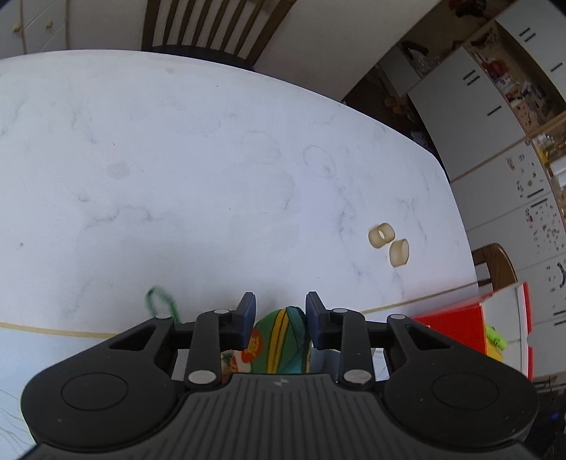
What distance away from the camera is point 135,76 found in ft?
0.706

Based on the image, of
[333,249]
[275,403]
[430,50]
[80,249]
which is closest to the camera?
[275,403]

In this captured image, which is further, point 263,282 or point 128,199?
point 263,282

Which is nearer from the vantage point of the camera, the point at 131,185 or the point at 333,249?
the point at 131,185

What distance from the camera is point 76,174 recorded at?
0.161m

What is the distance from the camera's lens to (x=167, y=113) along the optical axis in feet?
0.724

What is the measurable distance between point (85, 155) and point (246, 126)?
0.166 meters

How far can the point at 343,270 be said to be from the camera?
0.258 m

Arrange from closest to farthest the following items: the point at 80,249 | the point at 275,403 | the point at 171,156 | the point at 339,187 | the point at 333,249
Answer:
the point at 275,403 → the point at 80,249 → the point at 171,156 → the point at 333,249 → the point at 339,187

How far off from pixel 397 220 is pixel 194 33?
846 mm

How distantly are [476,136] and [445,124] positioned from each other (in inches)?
13.01

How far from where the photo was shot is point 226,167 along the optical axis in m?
0.233

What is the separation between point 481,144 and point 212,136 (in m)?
2.150

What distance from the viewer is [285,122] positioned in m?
0.295

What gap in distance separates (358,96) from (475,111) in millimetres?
1068

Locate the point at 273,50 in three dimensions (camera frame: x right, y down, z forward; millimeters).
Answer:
(-27, -696, 828)

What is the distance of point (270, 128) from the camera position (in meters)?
0.279

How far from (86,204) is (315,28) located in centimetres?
97.2

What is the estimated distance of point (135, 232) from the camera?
0.174 m

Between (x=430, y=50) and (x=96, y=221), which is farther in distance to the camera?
(x=430, y=50)

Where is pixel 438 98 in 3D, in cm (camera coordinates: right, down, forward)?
(143.6, -122.6, 185.1)

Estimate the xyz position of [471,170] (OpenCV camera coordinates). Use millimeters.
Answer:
(1484, -485, 1611)

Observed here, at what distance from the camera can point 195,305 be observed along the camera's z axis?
179mm
